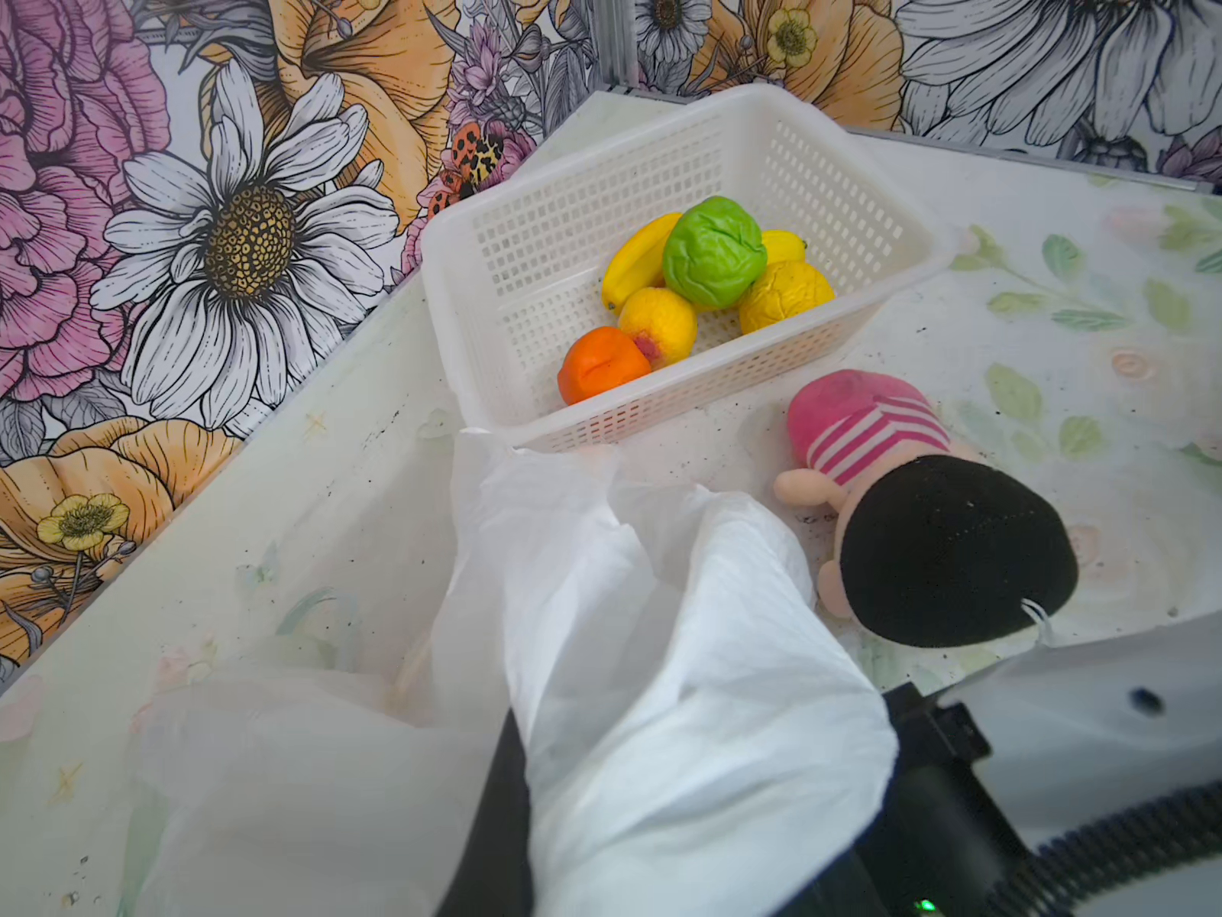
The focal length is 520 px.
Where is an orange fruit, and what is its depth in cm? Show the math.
Position in the image: (604, 358)
Endpoints: (557, 378), (637, 345)
Size in pixels = √((637 − 557)² + (378 − 345)²) = 87 px
Real size ≈ 6.7 cm
Depth = focal length × real size ÷ size in pixels = 520 × 6.7 ÷ 87 = 40.0 cm
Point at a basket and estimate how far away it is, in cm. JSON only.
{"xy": [518, 250], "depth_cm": 51.4}
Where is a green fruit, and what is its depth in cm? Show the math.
Position in the image: (716, 256)
Endpoints: (677, 223), (749, 286)
Size in pixels = √((749 − 677)² + (286 − 223)²) = 96 px
Real size ≈ 7.0 cm
Depth = focal length × real size ÷ size in pixels = 520 × 7.0 ÷ 96 = 37.9 cm
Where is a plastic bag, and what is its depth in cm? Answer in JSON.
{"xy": [706, 733], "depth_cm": 6.8}
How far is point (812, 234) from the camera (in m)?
0.454
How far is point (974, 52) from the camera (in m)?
0.525
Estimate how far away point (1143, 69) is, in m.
0.466
